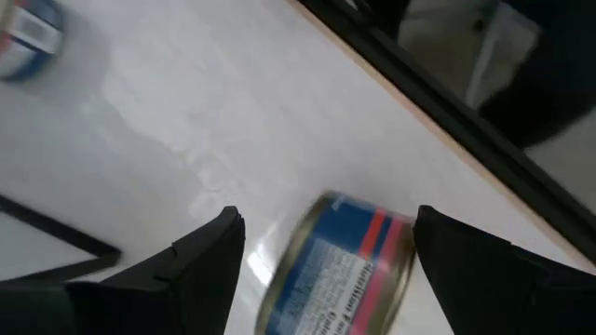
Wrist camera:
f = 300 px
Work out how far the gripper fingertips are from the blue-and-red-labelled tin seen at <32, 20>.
26.8cm.
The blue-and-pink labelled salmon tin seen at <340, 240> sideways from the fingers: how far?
0.4cm to the right.
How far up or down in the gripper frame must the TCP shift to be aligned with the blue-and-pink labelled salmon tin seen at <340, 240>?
0.3cm down.
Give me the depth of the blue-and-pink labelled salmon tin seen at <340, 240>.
10.5cm.
